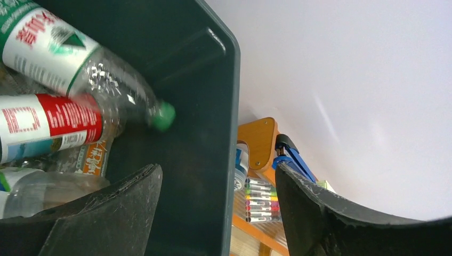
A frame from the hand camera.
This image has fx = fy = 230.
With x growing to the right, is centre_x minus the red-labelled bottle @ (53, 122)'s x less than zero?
no

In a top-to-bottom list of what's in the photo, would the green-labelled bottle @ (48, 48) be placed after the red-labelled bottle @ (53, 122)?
no

